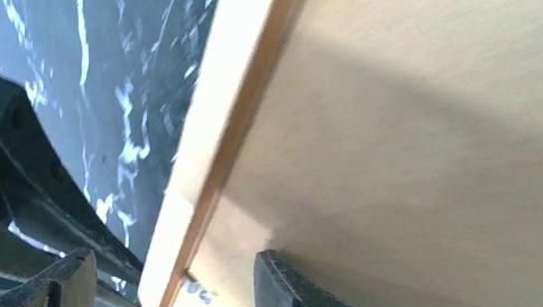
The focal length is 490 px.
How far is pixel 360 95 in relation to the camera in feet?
0.372

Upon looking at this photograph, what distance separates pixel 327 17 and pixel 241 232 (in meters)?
0.077

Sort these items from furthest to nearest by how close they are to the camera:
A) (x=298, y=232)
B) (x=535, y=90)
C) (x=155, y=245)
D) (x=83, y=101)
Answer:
(x=83, y=101)
(x=155, y=245)
(x=298, y=232)
(x=535, y=90)

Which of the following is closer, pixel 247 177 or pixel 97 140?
pixel 247 177

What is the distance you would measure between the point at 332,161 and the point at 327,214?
0.015 metres

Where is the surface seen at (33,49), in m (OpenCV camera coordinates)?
(-0.139, -0.061, 0.273)

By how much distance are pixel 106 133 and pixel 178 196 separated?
91 mm

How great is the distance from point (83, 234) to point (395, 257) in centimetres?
13.6

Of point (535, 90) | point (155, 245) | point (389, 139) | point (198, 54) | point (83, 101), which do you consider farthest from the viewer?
point (83, 101)

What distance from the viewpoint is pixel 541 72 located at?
8.8 centimetres

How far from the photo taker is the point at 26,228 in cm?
20.3

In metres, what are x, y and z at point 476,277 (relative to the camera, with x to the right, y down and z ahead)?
(0.042, 0.026, 0.106)

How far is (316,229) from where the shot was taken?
0.135 m

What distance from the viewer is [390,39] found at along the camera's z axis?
0.105 metres

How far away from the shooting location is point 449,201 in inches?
4.16

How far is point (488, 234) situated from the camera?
0.333 ft

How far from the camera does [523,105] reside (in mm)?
91

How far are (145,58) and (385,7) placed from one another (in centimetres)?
11.2

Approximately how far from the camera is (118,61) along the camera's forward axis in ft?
0.669

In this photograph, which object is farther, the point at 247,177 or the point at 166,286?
the point at 166,286

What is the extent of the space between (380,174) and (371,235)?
17 mm

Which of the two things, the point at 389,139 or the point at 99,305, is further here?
the point at 99,305

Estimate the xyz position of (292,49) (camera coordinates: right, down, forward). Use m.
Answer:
(0.004, -0.025, 0.122)
